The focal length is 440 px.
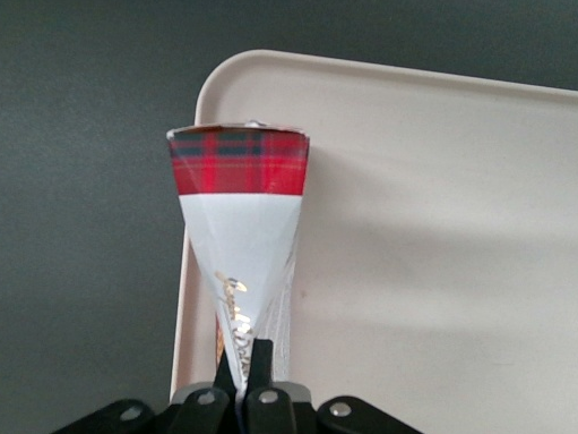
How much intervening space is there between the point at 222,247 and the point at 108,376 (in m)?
0.16

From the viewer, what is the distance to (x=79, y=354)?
0.811ft

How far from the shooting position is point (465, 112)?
0.25 m

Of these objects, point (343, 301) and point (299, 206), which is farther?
point (343, 301)

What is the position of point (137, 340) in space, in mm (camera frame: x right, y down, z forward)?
(-87, 71, 249)

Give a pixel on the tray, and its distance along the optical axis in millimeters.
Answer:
[455,281], 257 millimeters

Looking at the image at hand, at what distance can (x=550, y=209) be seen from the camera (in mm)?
256

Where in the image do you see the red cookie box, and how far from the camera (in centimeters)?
(240, 202), 14.3 centimeters

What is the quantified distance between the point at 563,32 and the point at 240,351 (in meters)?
0.24

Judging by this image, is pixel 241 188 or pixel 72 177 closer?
pixel 241 188

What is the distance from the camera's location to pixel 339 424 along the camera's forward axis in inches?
4.06

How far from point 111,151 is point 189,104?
50 mm

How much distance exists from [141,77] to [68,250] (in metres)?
0.10

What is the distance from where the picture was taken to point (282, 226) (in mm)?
145

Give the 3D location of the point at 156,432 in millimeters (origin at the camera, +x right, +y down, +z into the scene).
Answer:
(-33, 53, 107)

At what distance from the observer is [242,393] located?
0.12 metres

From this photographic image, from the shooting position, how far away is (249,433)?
0.317 feet

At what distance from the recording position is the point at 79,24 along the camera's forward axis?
0.23 meters
